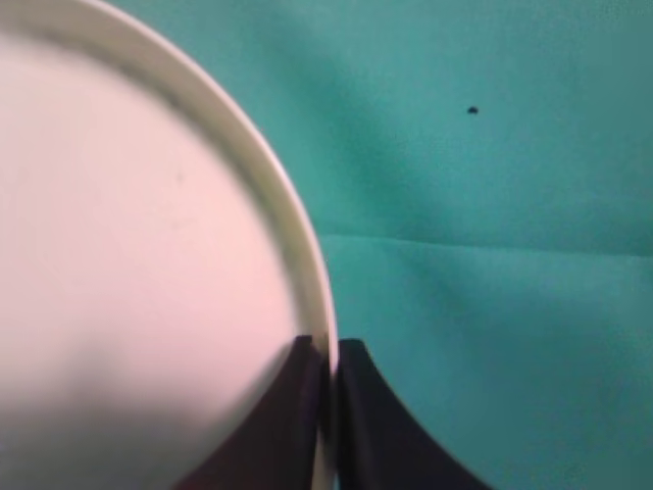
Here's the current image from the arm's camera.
Depth reading at the surface at (100,150)? Give it in cm.
12.0 cm
Give a pixel on a plate, and its distance along the optical axis in cm.
(133,255), 12.1 cm
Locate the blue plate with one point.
No blue plate in view, so I can't say.
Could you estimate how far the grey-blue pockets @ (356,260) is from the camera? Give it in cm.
I don't see any grey-blue pockets in this image.
